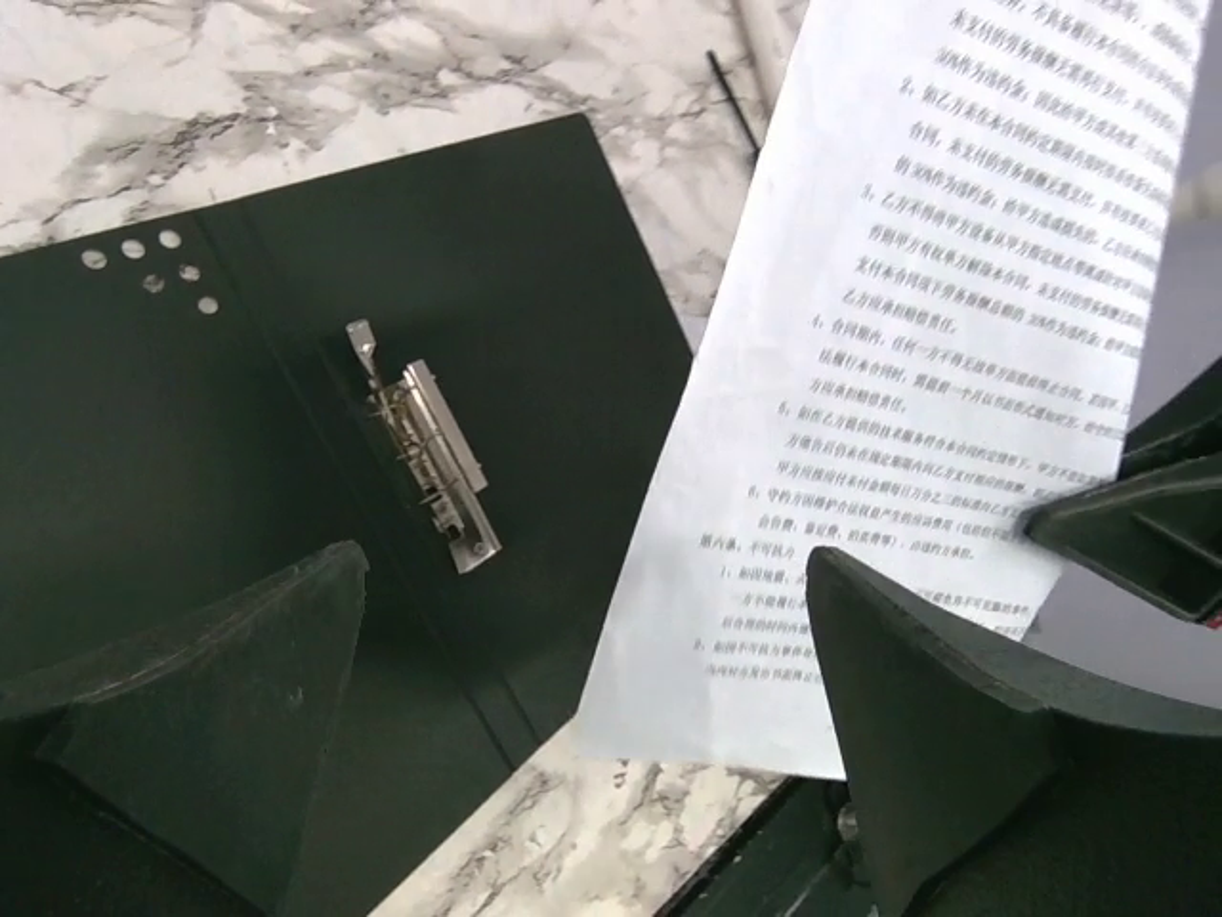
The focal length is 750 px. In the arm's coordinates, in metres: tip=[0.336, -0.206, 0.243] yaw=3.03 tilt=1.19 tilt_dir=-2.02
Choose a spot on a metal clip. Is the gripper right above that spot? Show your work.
Metal clip: pixel (426, 434)
Spot straight below the gripper: (261, 591)
Offset right in the image ~ 0.068 m
Offset up in the image ~ 0.078 m
Image right, in the arm's axes = (cos(yaw), sin(yaw)) = (cos(3.03), sin(3.03)) = (-0.994, 0.111)
Image up, in the arm's axes = (-sin(yaw), cos(yaw)) = (-0.111, -0.994)
Move = offset right * image right + offset up * image up = 0.068 * (-0.994, 0.111) + 0.078 * (-0.111, -0.994) = (-0.076, -0.070) m
Target = tip + move = (0.336, -0.206) + (-0.076, -0.070) = (0.260, -0.276) m
Distance to move = sqrt((-0.076)**2 + (-0.070)**2) = 0.103 m
Lined up (within 0.02 m)? 0.103 >= 0.02, so no
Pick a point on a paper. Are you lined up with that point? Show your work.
Paper: pixel (913, 371)
Spot straight below the gripper: (261, 591)
Offset right in the image ~ 0.112 m
Offset up in the image ~ 0.061 m
Image right, in the arm's axes = (cos(yaw), sin(yaw)) = (cos(3.03), sin(3.03)) = (-0.994, 0.111)
Image up, in the arm's axes = (-sin(yaw), cos(yaw)) = (-0.111, -0.994)
Move = offset right * image right + offset up * image up = 0.112 * (-0.994, 0.111) + 0.061 * (-0.111, -0.994) = (-0.118, -0.048) m
Target = tip + move = (0.336, -0.206) + (-0.118, -0.048) = (0.218, -0.254) m
Distance to move = sqrt((-0.118)**2 + (-0.048)**2) = 0.127 m
Lined up (within 0.02 m)? 0.127 >= 0.02, so no
